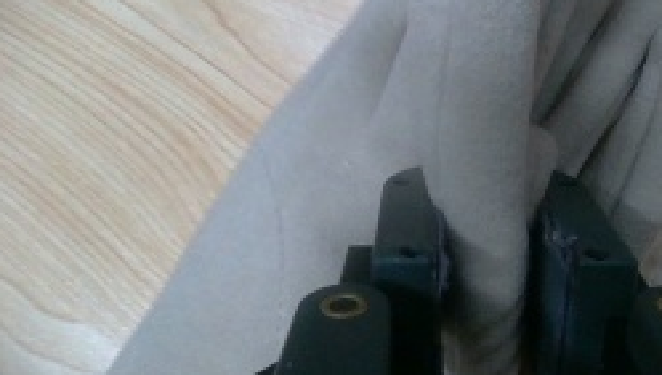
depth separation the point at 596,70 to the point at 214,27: 8.4 cm
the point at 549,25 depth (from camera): 9.2 cm
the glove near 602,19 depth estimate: 9.9 cm
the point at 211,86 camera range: 17.1 cm
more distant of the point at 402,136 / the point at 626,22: the point at 402,136
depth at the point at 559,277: 7.3 cm
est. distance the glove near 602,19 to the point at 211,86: 10.9 cm
